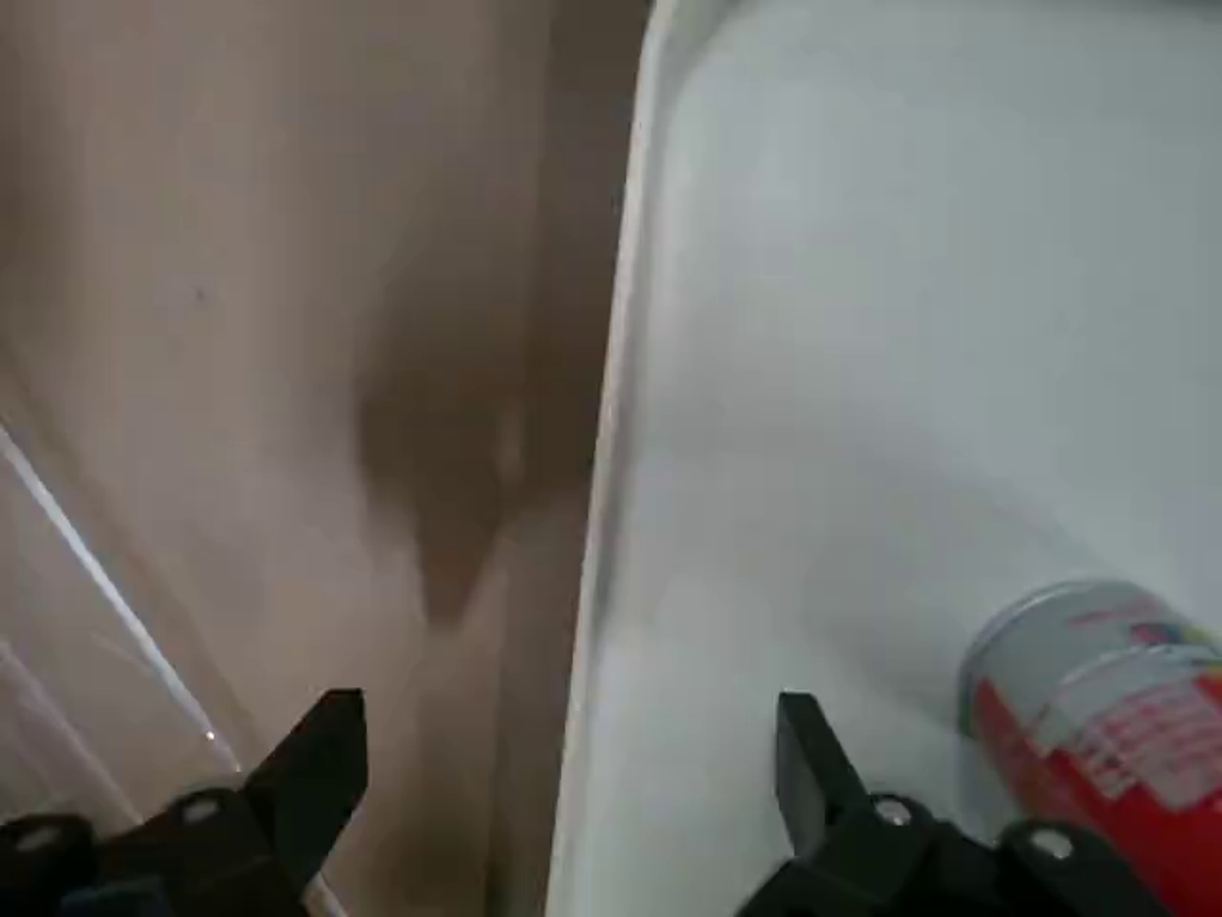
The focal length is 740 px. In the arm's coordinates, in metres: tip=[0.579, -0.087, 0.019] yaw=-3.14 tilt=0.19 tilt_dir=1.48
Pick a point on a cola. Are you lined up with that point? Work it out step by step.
Cola: pixel (1106, 707)
Where the gripper would land: (581, 660)
Gap right in the image ~ 0.100 m
Gap up in the image ~ 0.012 m, after correcting for the viewing angle (in raw pixels, the point is below the landing spot)
Image right, in the arm's axes = (cos(yaw), sin(yaw)) = (cos(-3.14), sin(-3.14)) = (-1.000, -0.002)
Image up, in the arm's axes = (-sin(yaw), cos(yaw)) = (0.002, -1.000)
Move = gap right * image right + gap up * image up = 0.100 * (-1.000, -0.002) + 0.012 * (0.002, -1.000) = (-0.100, -0.012) m
Goal = tip + move = (0.579, -0.087) + (-0.100, -0.012) = (0.479, -0.099) m
Distance to move = sqrt((-0.100)**2 + (-0.012)**2) = 0.101 m
Lined up (within 0.02 m)? 0.101 >= 0.02, so no
